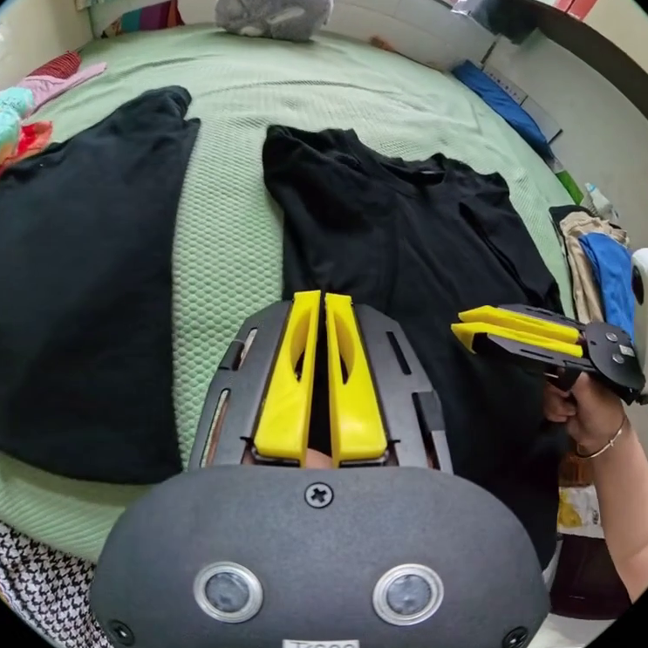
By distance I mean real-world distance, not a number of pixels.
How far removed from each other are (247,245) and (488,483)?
1.110 ft

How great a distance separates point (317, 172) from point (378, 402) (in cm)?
23.0

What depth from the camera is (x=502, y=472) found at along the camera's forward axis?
0.20m

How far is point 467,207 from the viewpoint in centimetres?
28.1

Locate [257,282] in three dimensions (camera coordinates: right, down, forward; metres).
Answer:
(-0.055, -0.035, 0.197)

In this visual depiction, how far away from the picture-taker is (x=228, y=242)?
0.20 meters

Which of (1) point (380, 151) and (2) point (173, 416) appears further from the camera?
(1) point (380, 151)

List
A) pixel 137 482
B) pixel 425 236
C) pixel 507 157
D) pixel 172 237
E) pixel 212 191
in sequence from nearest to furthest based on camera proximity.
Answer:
pixel 137 482
pixel 172 237
pixel 212 191
pixel 425 236
pixel 507 157

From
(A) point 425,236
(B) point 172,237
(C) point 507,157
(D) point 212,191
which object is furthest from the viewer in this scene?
(C) point 507,157

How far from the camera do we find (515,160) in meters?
0.45

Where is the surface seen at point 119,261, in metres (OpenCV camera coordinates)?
(-0.145, -0.042, 0.134)

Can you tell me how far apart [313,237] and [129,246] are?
0.15m

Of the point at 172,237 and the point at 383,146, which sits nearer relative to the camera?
the point at 172,237

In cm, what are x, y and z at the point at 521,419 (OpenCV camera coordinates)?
(22.5, 11.2, 21.3)

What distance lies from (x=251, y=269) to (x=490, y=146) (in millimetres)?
669

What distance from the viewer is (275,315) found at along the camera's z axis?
106mm

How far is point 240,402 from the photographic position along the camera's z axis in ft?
0.24

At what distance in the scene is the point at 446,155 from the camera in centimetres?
33.9

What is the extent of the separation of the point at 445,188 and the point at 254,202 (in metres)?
0.26

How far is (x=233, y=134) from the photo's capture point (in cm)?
23.0

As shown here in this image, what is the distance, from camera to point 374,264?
227 millimetres

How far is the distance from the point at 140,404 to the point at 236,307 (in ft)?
0.34

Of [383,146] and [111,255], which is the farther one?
[383,146]
